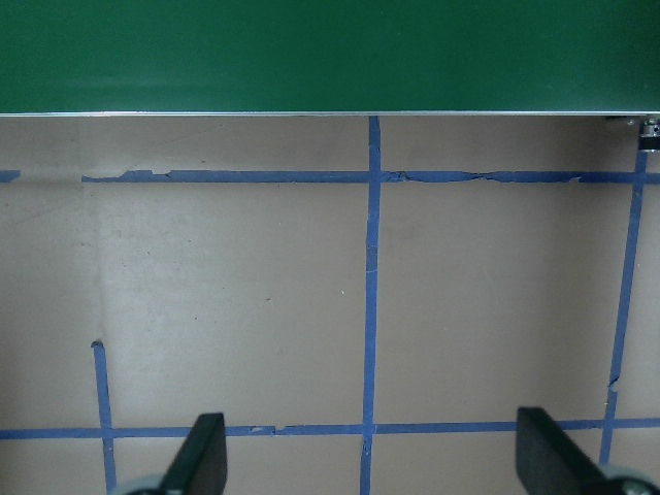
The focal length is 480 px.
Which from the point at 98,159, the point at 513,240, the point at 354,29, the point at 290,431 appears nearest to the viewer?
the point at 354,29

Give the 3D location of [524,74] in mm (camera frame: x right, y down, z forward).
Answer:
(135, -122, 333)

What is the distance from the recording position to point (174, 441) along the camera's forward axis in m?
0.457

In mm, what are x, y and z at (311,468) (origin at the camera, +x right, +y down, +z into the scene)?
(-19, 215, 468)

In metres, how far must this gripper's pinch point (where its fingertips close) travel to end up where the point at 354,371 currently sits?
0.296

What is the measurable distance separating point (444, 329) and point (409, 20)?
0.871 ft

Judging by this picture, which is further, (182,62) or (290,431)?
(290,431)

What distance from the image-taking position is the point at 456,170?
418mm

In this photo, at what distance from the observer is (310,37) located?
32.6cm

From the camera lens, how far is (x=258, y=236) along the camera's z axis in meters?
0.423

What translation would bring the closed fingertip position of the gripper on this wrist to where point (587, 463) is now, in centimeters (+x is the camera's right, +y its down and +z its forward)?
(4.8, -0.7, -4.9)

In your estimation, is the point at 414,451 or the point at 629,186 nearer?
the point at 629,186

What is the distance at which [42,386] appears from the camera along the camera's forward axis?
1.449ft

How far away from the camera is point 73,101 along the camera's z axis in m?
0.329

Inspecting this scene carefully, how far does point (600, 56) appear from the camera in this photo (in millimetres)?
333

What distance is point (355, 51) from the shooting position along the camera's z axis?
32.8 cm

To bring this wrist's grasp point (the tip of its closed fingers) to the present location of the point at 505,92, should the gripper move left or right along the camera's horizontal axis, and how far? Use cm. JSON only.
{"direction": "right", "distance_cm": 11.0}

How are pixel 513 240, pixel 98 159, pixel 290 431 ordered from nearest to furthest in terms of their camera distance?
pixel 98 159
pixel 513 240
pixel 290 431

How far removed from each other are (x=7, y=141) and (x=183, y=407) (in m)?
0.278

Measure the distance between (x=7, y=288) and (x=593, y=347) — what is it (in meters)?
0.541

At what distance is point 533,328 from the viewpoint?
448 mm

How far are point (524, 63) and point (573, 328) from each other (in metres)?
0.253

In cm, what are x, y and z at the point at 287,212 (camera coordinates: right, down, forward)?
(-3.9, -3.2, 42.0)

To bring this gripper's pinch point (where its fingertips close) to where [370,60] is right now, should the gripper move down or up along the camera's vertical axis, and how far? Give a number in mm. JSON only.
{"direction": "up", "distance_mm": 188}

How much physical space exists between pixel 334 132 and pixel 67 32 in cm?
20.6

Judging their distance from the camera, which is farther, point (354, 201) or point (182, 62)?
point (354, 201)

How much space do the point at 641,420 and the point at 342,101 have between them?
0.427 meters
